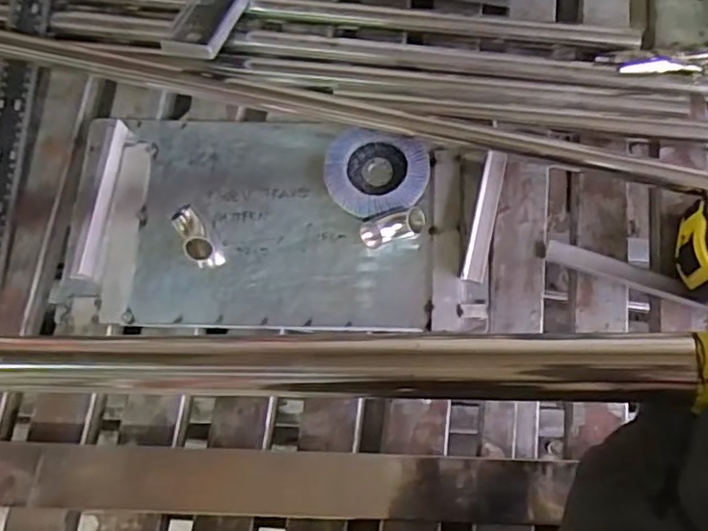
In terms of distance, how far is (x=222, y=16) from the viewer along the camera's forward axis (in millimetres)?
589

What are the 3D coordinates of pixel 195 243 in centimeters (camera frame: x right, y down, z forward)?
(-13.5, -1.9, 56.1)

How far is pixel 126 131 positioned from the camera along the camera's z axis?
0.61 m

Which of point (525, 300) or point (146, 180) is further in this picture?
point (146, 180)

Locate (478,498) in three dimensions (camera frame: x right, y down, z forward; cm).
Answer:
(9.8, 18.4, 47.4)

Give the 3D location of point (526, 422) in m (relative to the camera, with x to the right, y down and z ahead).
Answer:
(0.148, 0.134, 0.511)

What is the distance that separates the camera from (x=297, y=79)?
594 millimetres

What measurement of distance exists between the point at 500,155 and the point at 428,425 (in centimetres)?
25.3

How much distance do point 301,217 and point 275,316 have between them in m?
0.09

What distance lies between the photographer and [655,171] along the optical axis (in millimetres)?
521

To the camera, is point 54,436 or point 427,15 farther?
point 427,15

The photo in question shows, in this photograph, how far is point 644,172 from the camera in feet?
1.72

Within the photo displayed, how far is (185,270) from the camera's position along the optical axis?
0.58 metres

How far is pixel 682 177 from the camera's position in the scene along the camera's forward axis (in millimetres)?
518

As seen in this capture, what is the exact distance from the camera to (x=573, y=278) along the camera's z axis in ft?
1.76

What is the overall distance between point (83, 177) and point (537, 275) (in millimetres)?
426

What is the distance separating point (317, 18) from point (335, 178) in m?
0.17

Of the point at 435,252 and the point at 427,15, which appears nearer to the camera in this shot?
the point at 435,252

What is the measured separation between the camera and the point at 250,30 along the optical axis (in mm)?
637

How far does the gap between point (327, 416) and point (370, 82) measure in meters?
0.31

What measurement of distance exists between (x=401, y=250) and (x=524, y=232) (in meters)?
0.12
